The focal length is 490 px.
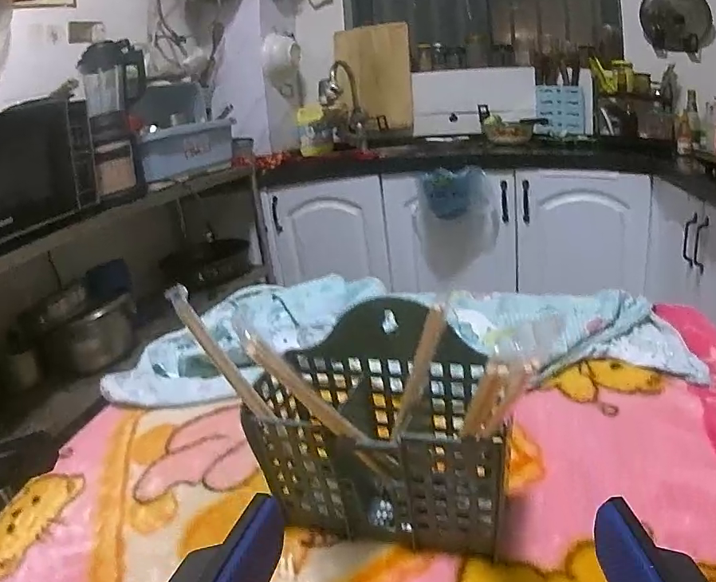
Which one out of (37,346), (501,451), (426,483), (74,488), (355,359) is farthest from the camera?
(37,346)

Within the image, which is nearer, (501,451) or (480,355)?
(501,451)

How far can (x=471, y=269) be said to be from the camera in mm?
1511

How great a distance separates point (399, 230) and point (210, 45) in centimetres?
110.8

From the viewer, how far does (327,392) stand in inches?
14.77

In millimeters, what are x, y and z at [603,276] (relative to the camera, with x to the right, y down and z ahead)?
(741, -66, 1363)

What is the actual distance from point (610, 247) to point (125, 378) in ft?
4.28

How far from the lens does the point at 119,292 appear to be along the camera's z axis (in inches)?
45.01

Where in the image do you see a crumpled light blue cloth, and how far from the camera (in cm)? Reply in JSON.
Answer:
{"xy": [569, 326], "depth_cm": 55.5}

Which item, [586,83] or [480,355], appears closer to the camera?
[480,355]

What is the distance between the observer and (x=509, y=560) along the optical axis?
0.935ft

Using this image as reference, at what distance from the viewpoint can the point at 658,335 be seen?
1.811 ft

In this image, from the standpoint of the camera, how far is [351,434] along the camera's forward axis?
0.956 feet

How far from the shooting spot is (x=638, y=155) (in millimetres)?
1290

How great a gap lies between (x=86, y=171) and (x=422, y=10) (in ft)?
5.25

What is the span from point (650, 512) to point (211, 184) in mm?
1373

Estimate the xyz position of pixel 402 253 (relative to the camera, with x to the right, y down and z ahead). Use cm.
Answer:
(13.9, -12.2, 157.0)

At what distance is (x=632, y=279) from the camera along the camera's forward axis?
132.6cm

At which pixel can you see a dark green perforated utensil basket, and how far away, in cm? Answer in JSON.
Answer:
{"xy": [386, 459], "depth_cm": 29.0}
